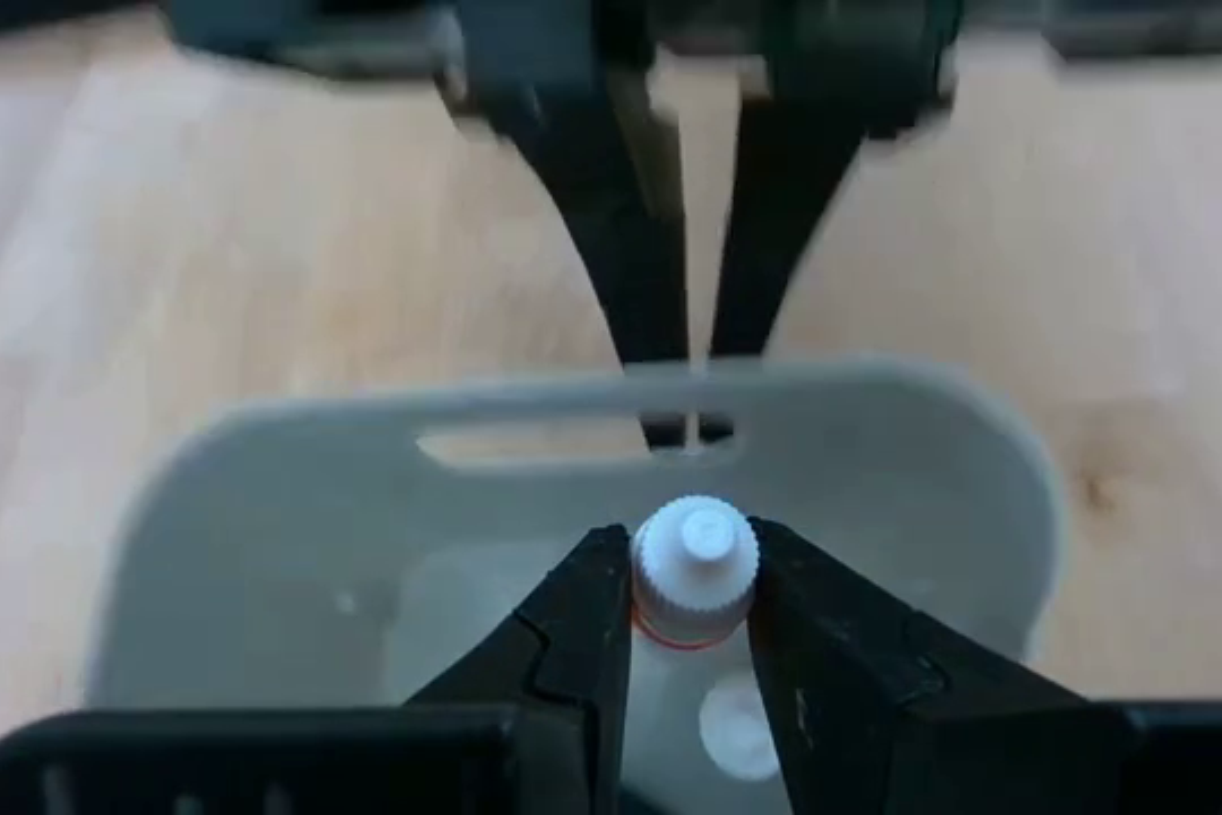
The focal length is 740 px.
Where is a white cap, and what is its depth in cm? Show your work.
Pixel: (693, 544)
Opposite edges: (634, 571), (754, 571)
Apparent span = 754 - 634 = 120 px
Physical span: about 1.4 cm
Distance from the camera = focal length * physical span / apparent span = 740 * 1.4 / 120 = 8.6 cm
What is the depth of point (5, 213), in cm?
26.3
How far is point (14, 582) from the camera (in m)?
0.21
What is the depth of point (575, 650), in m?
0.07
